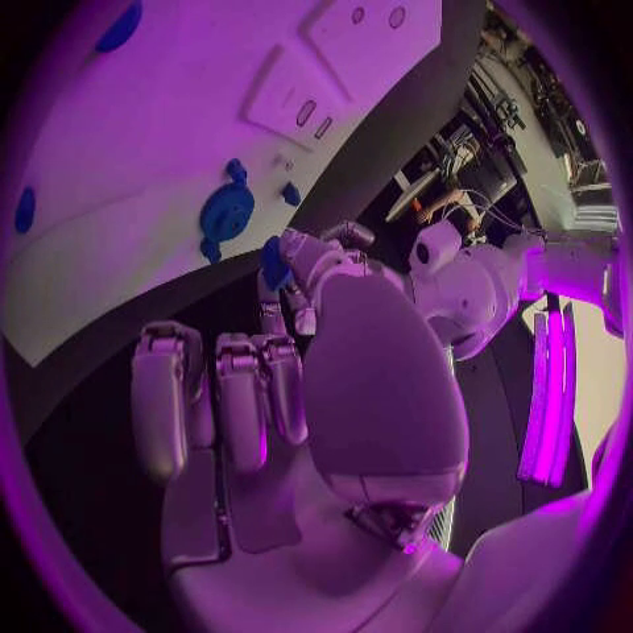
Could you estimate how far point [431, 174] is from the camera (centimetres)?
I'd estimate 101.3 cm.

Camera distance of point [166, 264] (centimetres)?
Its depth is about 15.0 cm.

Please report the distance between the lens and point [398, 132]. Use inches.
Somewhere near 10.3 in.

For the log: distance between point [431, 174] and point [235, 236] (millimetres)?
My estimate is 1533 mm.

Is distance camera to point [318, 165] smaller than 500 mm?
yes

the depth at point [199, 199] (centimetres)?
12.9 cm, roughly.

